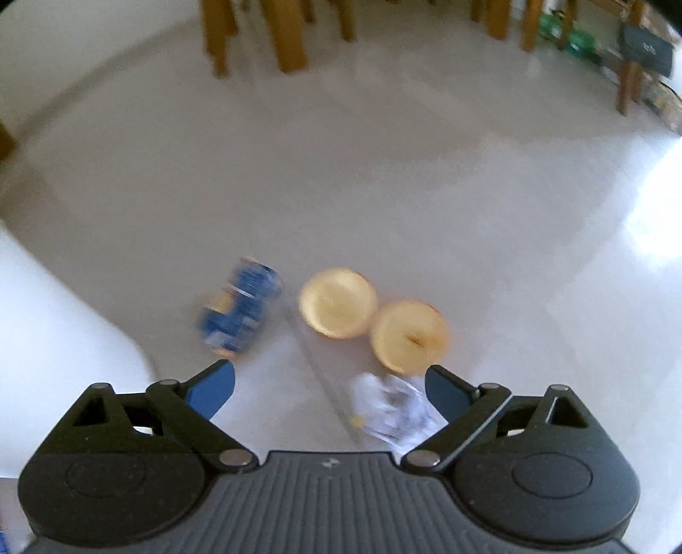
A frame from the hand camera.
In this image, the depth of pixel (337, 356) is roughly 35.6 centimetres.
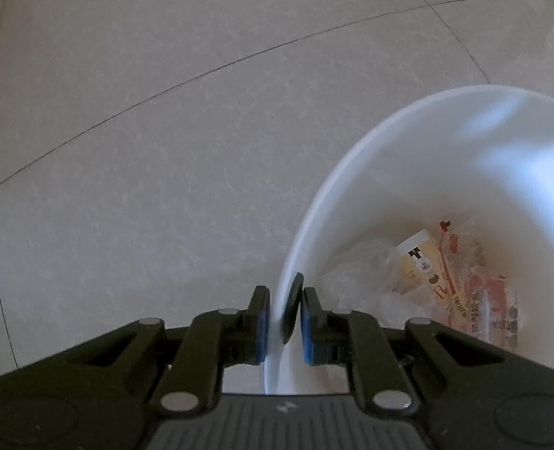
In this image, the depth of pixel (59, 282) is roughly 37.0 centimetres.
